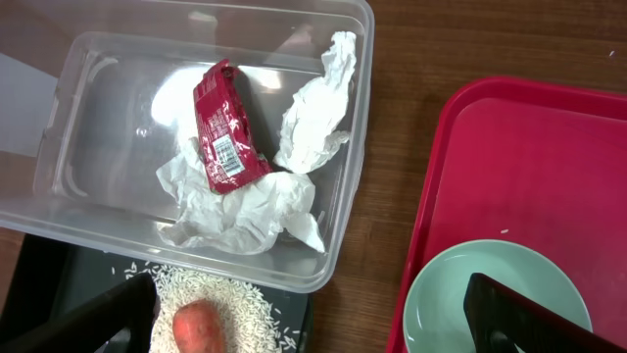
Prompt: Calculate the tool-frame translation, excluding approach, that aligns the gripper with the mint-green bowl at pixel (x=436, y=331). Use inches.
Response: 4.0 right, 6.1 down

Prompt: Along the line the hand is pointing, how far ahead of the fingertips does the red wrapper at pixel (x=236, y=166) lie in inches?
Response: 6.7

Prompt: Is the mint-green bowl beyond where the jaws end up after a 6 inches advance along their pointing direction? Reply YES or NO.
Response: NO

Prompt: Robot, how far forward along the gripper's pointing direction is the tray at pixel (x=525, y=181) from your fingertips in inches?
Response: 6.5

